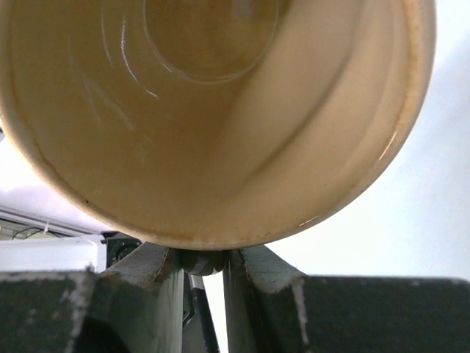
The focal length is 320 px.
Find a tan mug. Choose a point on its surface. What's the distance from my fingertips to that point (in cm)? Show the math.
Where the fingertips would meet: at (204, 214), depth ≈ 14.9 cm
Tan mug: at (211, 117), depth ≈ 13.1 cm
Ahead = object depth - fingertip depth = 13.1 - 14.9 = -1.8 cm
Right of the fingertips ≈ 0.3 cm
Down from the fingertips ≈ -4.2 cm
Total distance = √(ahead² + right² + down²) = √((-1.8)² + 0.3² + (-4.2)²) = 4.6 cm
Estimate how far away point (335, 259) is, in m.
0.326
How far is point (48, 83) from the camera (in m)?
0.096
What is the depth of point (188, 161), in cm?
12.2
